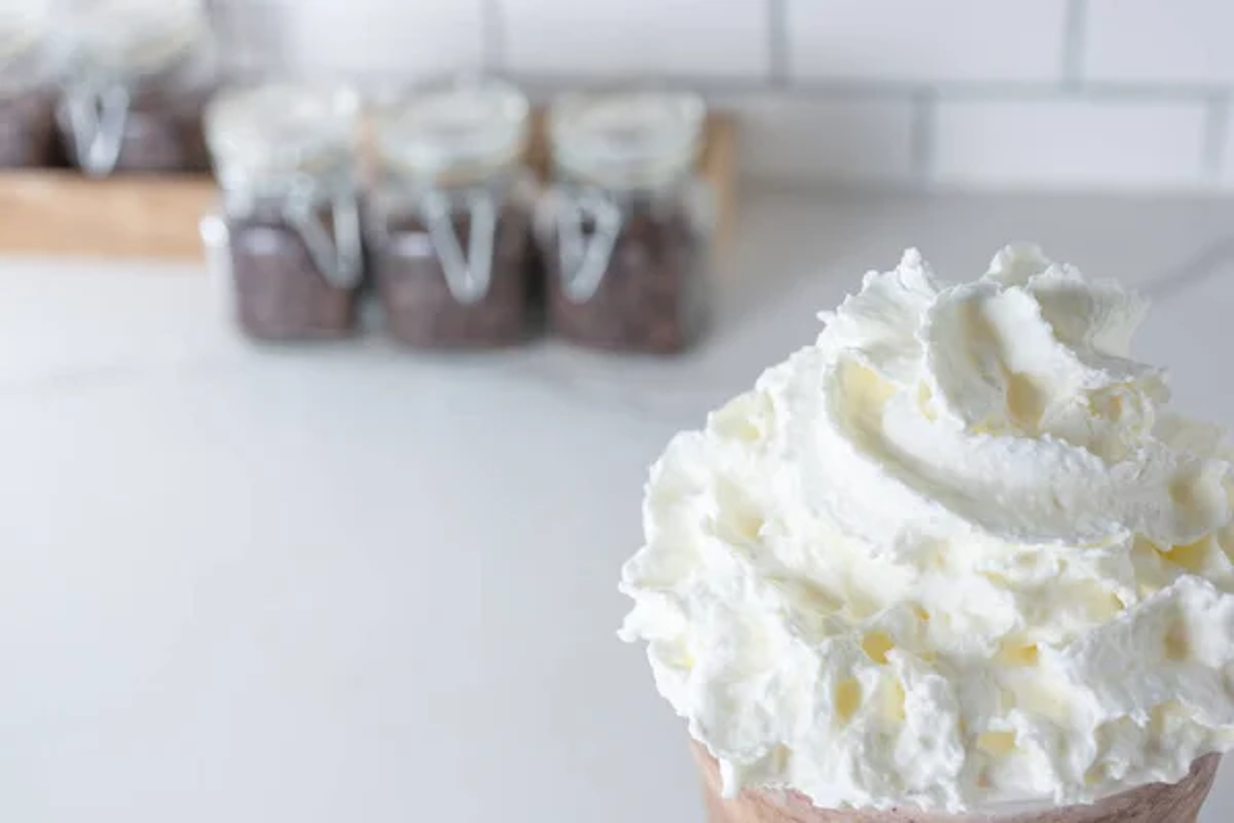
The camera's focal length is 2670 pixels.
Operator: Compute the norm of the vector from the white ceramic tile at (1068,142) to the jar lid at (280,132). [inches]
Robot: As the crow flies, the white ceramic tile at (1068,142) to the jar lid at (280,132) is 14.2 inches.
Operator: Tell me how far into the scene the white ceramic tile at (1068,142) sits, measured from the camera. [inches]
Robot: Relative to the camera, the white ceramic tile at (1068,142) sits at a depth of 48.0 inches.
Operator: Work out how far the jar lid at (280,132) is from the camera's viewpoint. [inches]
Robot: From the viewpoint of this photo, the jar lid at (280,132) is 44.5 inches away.
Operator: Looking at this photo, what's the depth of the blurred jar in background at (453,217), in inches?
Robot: From the lens, the blurred jar in background at (453,217) is about 44.2 inches away.
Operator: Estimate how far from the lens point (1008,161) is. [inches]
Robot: The camera depth at point (1008,161) is 48.4 inches.
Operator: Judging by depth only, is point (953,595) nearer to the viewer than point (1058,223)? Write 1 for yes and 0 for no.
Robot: 1
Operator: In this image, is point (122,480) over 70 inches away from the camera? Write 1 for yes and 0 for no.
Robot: 0
